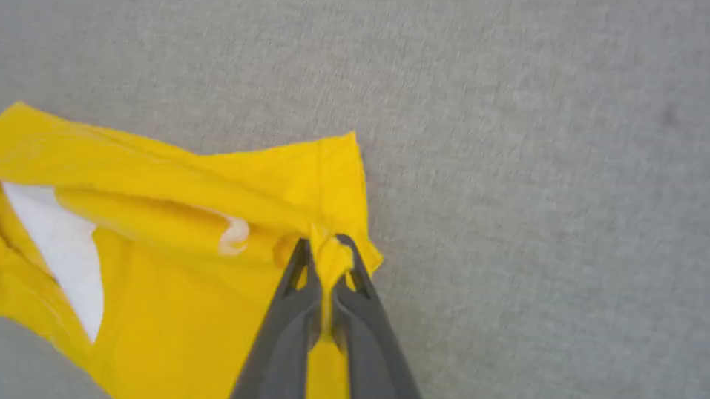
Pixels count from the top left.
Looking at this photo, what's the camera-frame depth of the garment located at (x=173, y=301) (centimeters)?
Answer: 16.1 cm.
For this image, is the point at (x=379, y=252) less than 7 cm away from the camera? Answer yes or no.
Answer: No
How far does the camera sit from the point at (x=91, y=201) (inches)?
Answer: 6.1 in, roughly.
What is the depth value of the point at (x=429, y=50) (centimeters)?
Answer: The depth is 18.0 cm.
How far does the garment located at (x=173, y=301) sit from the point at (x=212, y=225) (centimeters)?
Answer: Looks like 4.6 cm.
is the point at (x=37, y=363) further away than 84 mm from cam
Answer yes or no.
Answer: Yes
